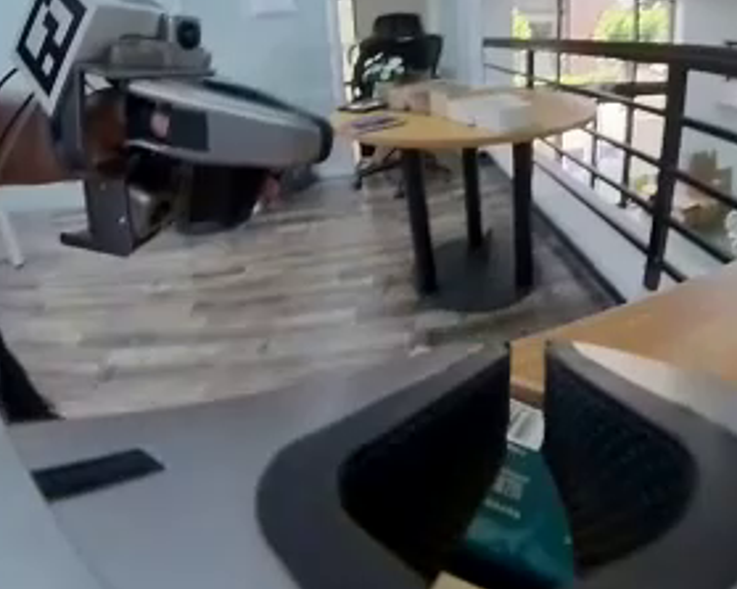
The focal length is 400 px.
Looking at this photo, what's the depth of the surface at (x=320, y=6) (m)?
Approximately 2.41 meters.
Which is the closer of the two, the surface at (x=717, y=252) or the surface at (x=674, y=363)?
The surface at (x=674, y=363) is nearer.
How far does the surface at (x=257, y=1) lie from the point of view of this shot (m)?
About 2.41 meters.
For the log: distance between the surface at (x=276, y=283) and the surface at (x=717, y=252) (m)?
About 1.79 meters.
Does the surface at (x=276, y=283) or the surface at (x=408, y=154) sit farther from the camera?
The surface at (x=276, y=283) is further.
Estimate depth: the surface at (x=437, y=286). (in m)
Depth: 1.73 meters.
